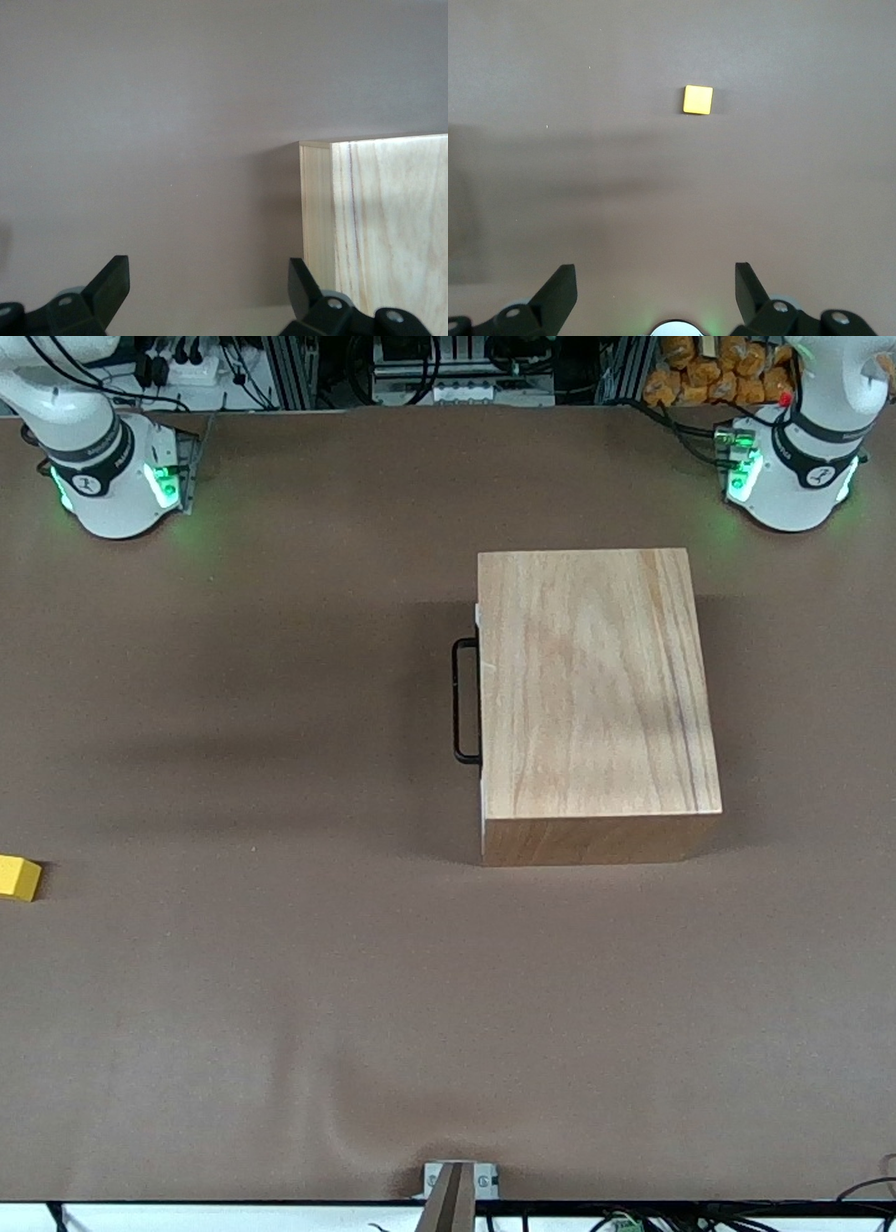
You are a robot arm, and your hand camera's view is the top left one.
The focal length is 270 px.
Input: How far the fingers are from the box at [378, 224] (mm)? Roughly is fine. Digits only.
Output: 371
